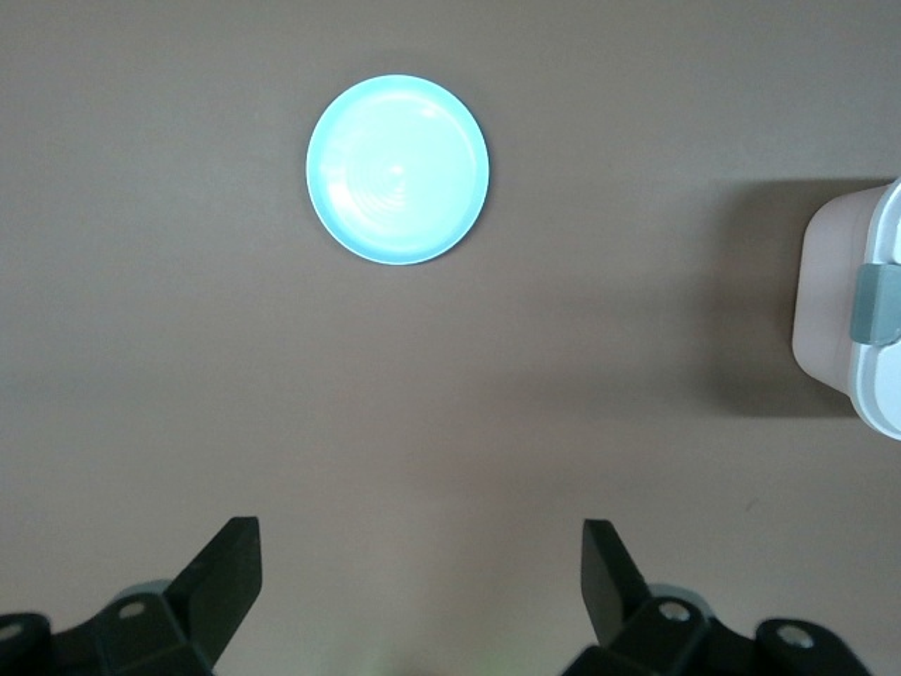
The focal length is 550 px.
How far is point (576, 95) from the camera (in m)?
0.55
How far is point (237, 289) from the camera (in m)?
0.59
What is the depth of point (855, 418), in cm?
61.2
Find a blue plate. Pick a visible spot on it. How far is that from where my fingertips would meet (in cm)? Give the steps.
Where the fingertips would meet: at (420, 550), depth ≈ 16.4 cm
Blue plate: at (397, 169), depth ≈ 56.4 cm
Forward = object depth - fingertip depth = 56.4 - 16.4 = 40.0 cm
Right of the fingertips ≈ -4.9 cm
Down from the fingertips ≈ -24.3 cm
Straight-line distance = √(forward² + right² + down²) = √(40.0² + (-4.9)² + (-24.3)²) = 47.1 cm
